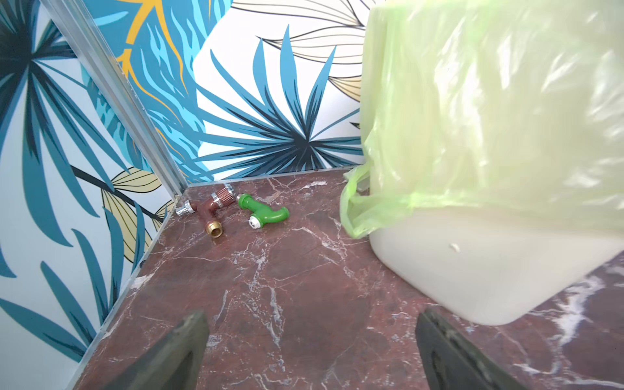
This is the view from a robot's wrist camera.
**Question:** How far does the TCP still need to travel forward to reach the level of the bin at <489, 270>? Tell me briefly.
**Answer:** Roughly 0.071 m ahead of the tips.

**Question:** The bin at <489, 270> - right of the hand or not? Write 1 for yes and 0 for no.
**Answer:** 1

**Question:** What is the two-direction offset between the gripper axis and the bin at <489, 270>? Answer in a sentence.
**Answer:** Go 0.147 m to the right and 0.045 m down.

